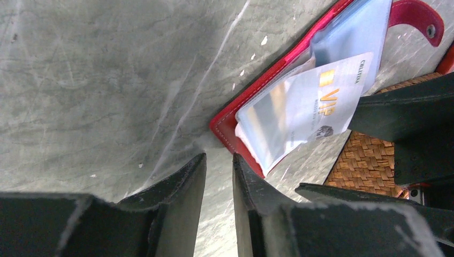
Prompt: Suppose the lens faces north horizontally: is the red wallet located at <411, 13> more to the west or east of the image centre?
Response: east

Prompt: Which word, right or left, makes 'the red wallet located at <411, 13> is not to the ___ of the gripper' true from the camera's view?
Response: left

